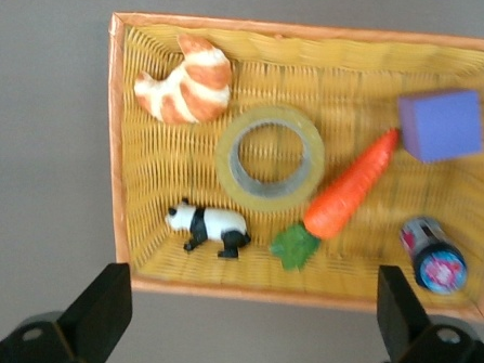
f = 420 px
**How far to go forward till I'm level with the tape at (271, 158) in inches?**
12.3

